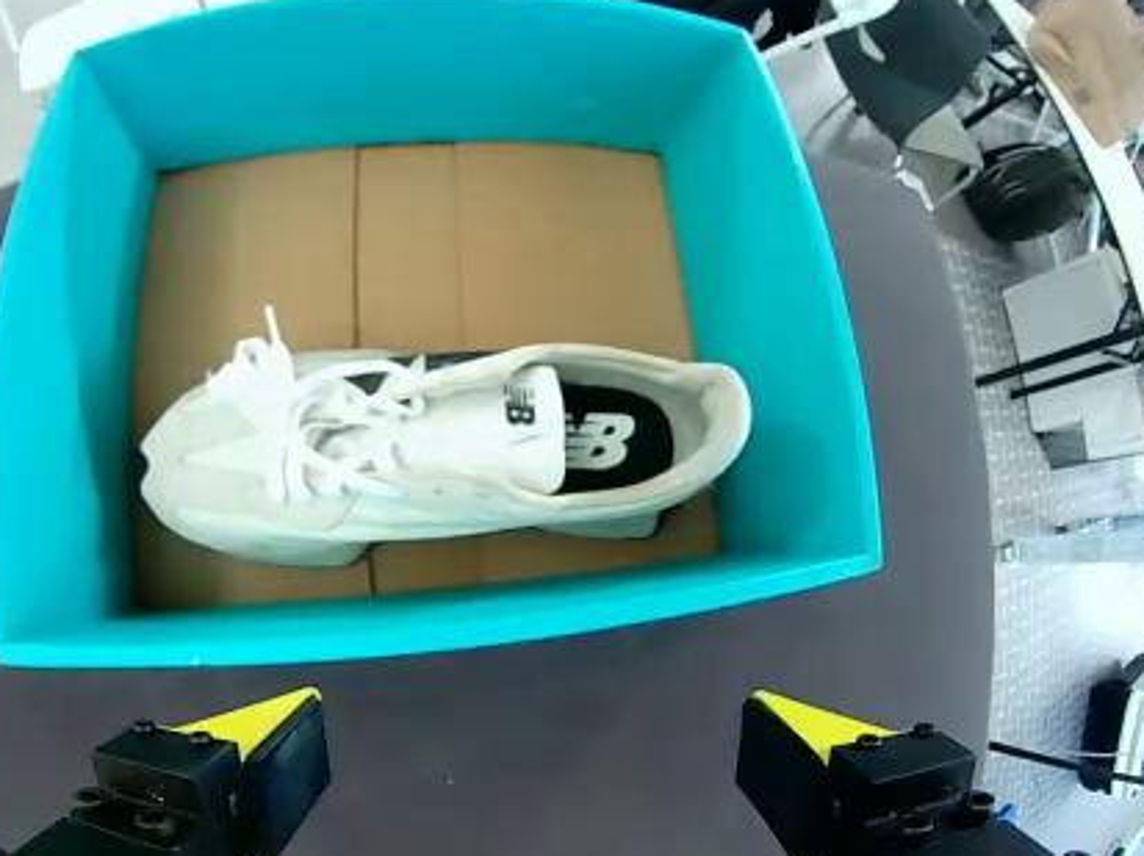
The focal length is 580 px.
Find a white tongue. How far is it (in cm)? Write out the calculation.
Pixel: (502, 430)
Edge pixels: (386, 430), (563, 430)
Size in pixels = 563 - 386 = 177 px
Real size: about 7.1 cm
Distance from the camera = focal length * real size / size in pixels = 580 * 7.1 / 177 = 23.3 cm
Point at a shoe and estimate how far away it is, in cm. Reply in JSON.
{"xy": [306, 458], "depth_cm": 22.2}
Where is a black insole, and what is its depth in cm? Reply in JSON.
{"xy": [619, 433], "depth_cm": 27.4}
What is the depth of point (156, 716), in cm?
27.7
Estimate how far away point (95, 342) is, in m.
0.23
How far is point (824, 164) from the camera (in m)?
0.41
